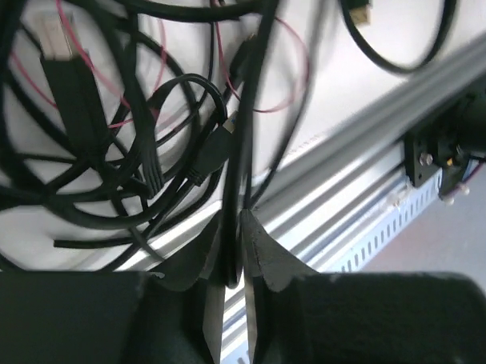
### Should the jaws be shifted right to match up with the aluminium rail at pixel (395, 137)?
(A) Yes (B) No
A

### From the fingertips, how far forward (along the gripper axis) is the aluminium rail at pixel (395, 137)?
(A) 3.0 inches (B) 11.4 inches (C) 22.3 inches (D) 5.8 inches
D

